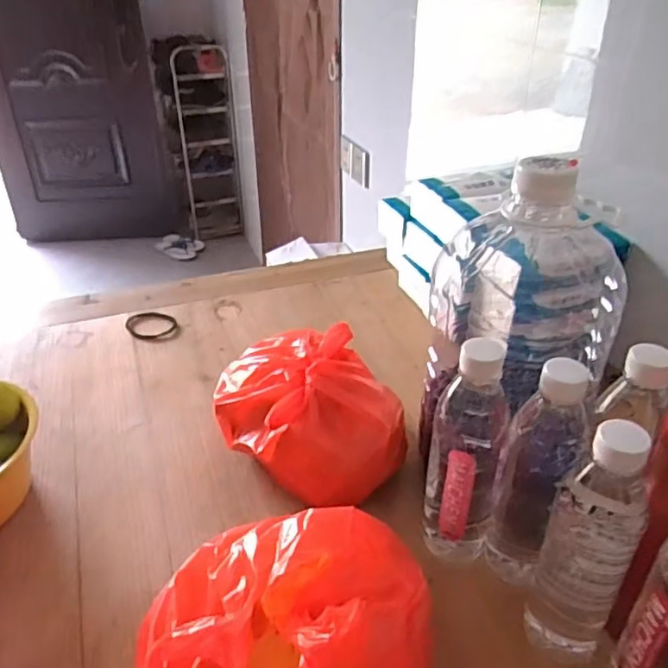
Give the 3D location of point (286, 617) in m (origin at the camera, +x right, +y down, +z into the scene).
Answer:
(-0.038, 0.223, 0.487)

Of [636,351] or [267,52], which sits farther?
[267,52]

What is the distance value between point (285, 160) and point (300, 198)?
16.9 centimetres

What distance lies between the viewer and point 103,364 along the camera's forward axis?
82.2 centimetres

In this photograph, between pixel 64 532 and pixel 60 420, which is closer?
pixel 64 532

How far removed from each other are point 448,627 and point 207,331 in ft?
1.720

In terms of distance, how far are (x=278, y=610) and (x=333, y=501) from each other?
13.3 cm

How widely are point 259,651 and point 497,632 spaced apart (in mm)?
196

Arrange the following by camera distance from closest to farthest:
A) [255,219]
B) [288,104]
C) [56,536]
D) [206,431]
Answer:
[56,536] < [206,431] < [288,104] < [255,219]

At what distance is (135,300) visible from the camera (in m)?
0.953

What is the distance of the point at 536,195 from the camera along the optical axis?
0.489 m

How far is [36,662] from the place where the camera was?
1.646 ft

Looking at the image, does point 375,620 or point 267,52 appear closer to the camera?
point 375,620

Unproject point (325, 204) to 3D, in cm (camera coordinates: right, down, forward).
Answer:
(-2.4, -37.9, 180.6)

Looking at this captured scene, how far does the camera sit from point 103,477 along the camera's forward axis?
66.5 centimetres

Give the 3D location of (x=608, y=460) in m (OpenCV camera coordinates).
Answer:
(0.171, 0.079, 0.386)

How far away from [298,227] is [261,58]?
0.599m

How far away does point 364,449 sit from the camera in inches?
23.16

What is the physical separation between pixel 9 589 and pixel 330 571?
0.290 meters

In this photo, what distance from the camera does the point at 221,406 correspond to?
25.89 inches

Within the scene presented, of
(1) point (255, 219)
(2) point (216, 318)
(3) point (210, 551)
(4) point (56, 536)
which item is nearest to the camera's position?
(3) point (210, 551)

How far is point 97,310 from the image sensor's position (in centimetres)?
93.2

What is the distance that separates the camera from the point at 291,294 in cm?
96.9
